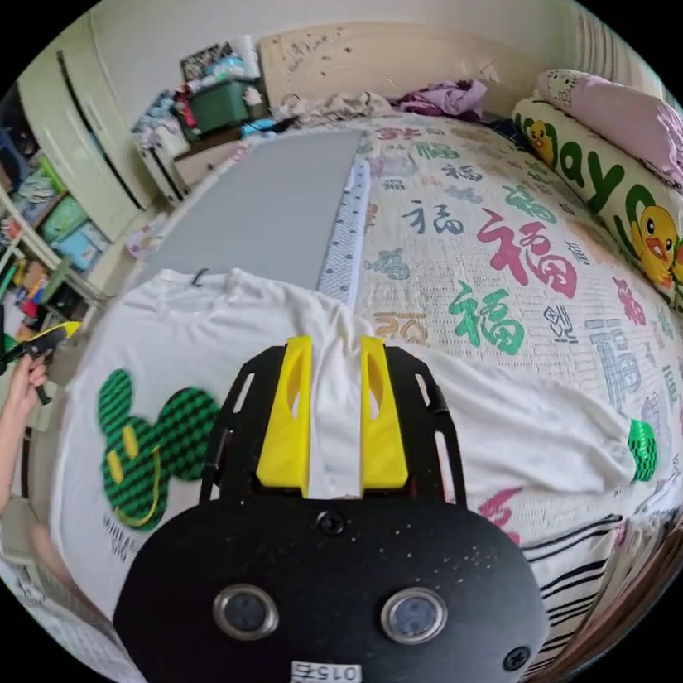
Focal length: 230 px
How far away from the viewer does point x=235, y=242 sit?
Approximately 0.429 meters.
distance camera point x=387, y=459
Approximately 0.064 meters.
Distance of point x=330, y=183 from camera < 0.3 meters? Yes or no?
No.
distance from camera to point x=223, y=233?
Approximately 0.452 meters.
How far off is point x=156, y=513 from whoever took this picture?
Approximately 0.203 meters.
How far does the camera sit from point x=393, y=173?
Approximately 0.526 meters.
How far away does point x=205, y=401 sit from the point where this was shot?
Approximately 0.275 meters.
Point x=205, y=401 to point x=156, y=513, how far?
Approximately 0.188 meters.
